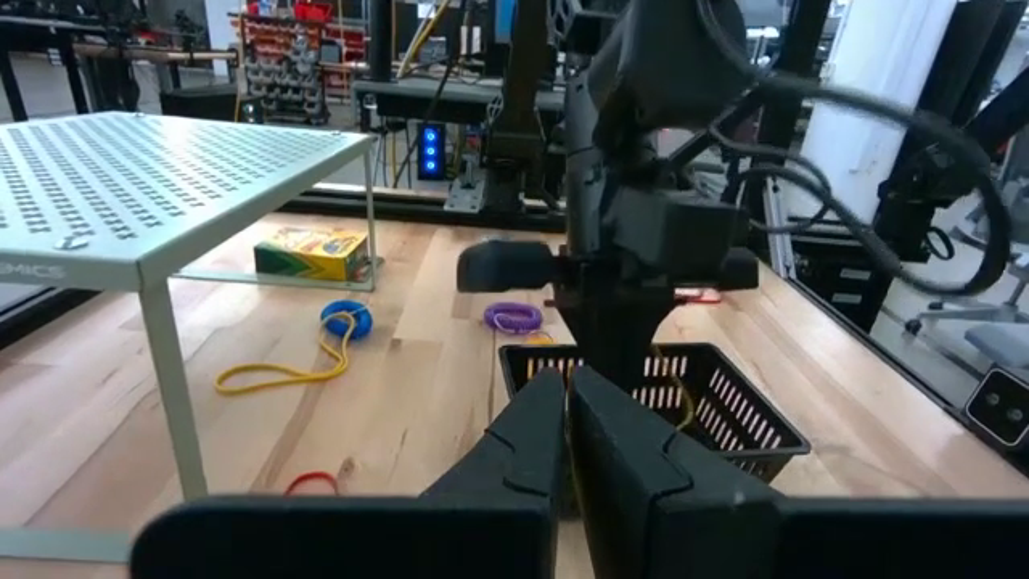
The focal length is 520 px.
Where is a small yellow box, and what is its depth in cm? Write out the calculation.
Location: (315, 254)
Edge pixels: (254, 250), (366, 257)
Span in the image = sqrt((366 - 254)^2 + (257 - 250)^2) = 112 px
Real span ≈ 11.4 cm
Distance = focal length * real span / span in the image = 520 * 11.4 / 112 = 52.9 cm
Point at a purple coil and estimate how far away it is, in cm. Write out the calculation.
Location: (508, 316)
Edge pixels: (484, 318), (542, 318)
Span in the image = 542 - 484 = 58 px
Real span ≈ 5.5 cm
Distance = focal length * real span / span in the image = 520 * 5.5 / 58 = 49.3 cm
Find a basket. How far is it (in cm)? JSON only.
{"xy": [737, 427], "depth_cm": 32.9}
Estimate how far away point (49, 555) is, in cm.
24.1
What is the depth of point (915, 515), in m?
0.035
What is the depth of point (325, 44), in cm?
388.5
